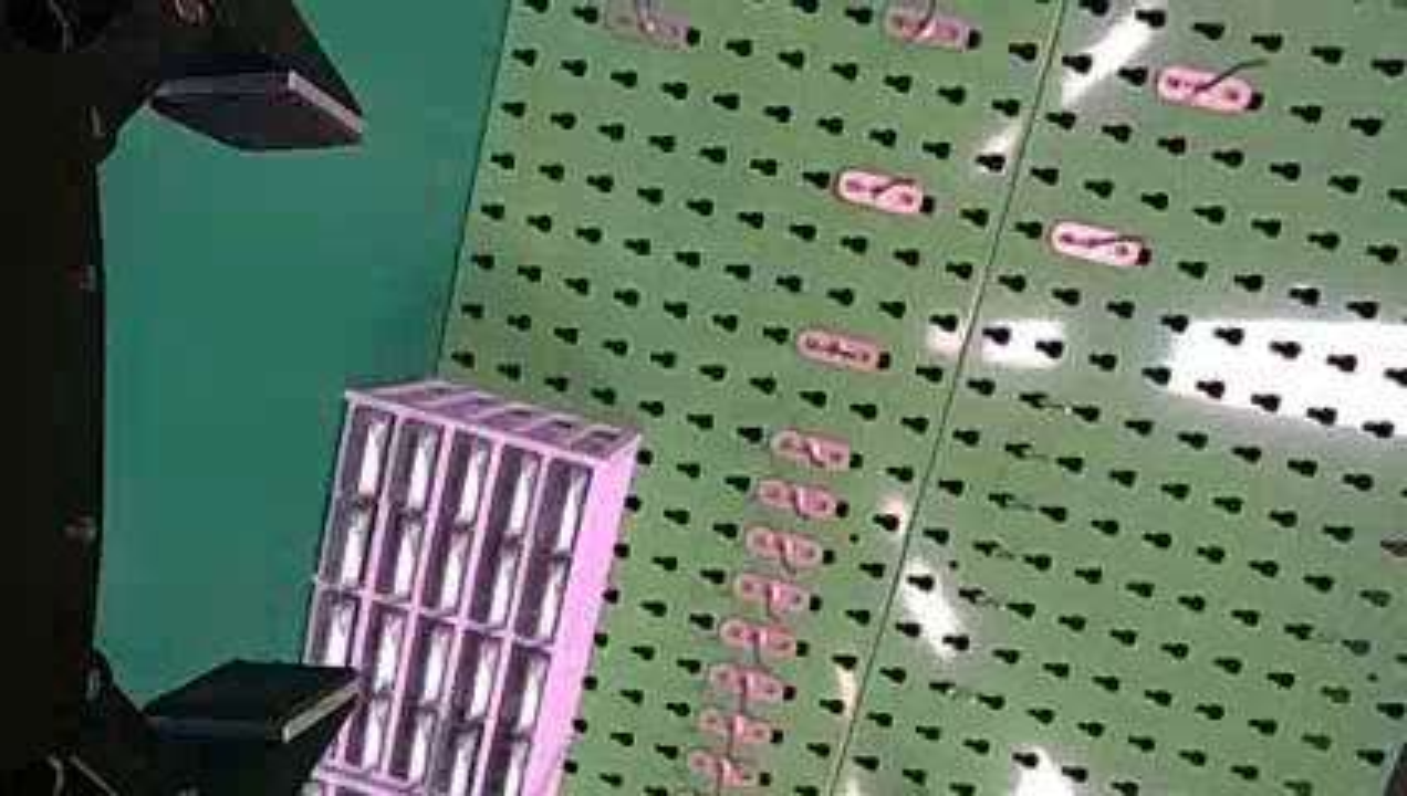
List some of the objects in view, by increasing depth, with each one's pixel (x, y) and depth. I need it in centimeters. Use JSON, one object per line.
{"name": "pink drawer organizer", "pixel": [466, 555], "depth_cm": 57.9}
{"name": "pink pegboard hook", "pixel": [1226, 91], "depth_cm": 62.5}
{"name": "pink pegboard hook", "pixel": [1080, 240], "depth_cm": 65.0}
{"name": "pink pegboard hook", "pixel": [857, 187], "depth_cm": 66.6}
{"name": "green metal pegboard", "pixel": [1056, 356], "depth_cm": 67.8}
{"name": "pink pegboard hook", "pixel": [827, 346], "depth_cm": 68.4}
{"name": "pink pegboard hook", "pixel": [808, 449], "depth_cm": 69.9}
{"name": "pink pegboard hook", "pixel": [804, 502], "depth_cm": 70.1}
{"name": "pink pegboard hook", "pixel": [788, 548], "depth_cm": 70.8}
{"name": "pink pegboard hook", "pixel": [774, 595], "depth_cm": 71.6}
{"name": "pink pegboard hook", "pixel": [754, 638], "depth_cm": 72.3}
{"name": "pink pegboard hook", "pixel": [731, 678], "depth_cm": 72.9}
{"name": "pink pegboard hook", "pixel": [728, 724], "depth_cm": 73.5}

